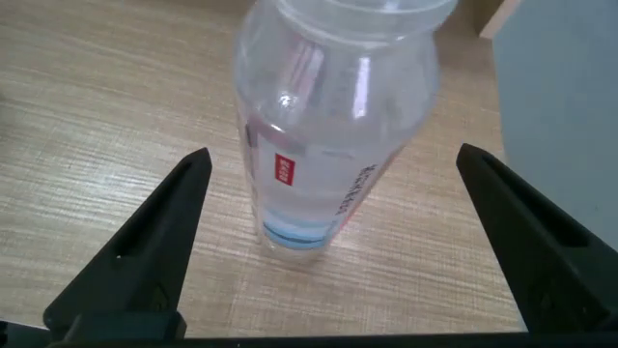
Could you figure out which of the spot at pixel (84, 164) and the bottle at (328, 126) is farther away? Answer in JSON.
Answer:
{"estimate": "spot at pixel (84, 164)"}
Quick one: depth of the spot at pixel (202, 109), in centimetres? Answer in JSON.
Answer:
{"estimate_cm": 25.7}
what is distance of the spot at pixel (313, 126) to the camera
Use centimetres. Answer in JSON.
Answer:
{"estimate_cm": 7.7}
